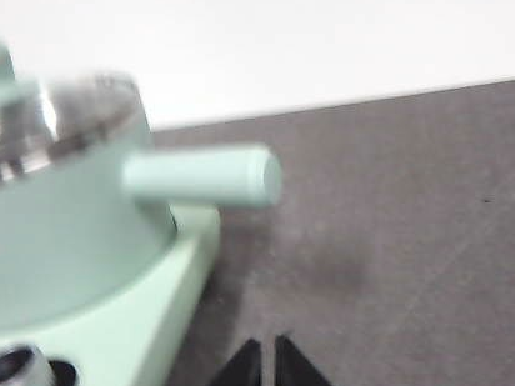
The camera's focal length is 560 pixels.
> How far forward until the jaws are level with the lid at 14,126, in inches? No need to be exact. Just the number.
7
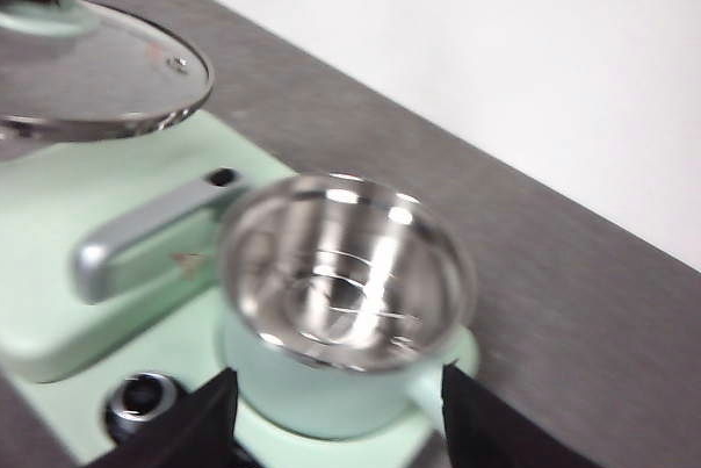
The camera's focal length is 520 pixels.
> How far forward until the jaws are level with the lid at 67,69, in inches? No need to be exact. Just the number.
10
